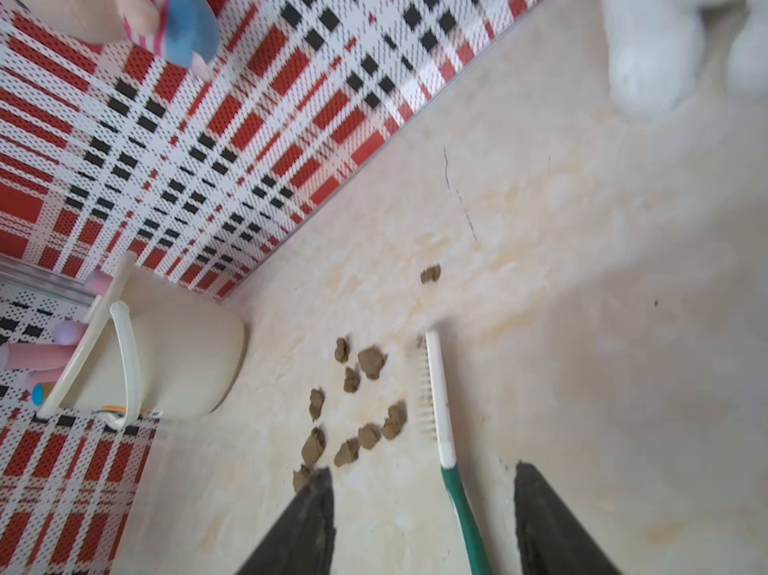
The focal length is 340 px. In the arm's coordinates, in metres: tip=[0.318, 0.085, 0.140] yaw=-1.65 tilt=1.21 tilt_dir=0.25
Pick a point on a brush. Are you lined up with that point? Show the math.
Brush: pixel (438, 402)
Where the gripper would land if lowered straight down: (584, 528)
Gap right in the picture ≈ -0.078 m
Gap up in the picture ≈ 0.075 m
Picture right, in the arm's axes = (cos(yaw), sin(yaw)) = (cos(-1.65), sin(-1.65)) = (-0.079, -0.997)
Picture up, in the arm's axes = (-sin(yaw), cos(yaw)) = (0.997, -0.079)
Move = gap right × picture right + gap up × picture up = -0.078 × (-0.079, -0.997) + 0.075 × (0.997, -0.079) = (0.081, 0.072) m
Target = tip + move = (0.318, 0.085) + (0.081, 0.072) = (0.399, 0.157) m
Distance to move = √(0.081² + 0.072²) = 0.108 m
Lined up (within 0.02 m)? 0.108 ≥ 0.02, so no
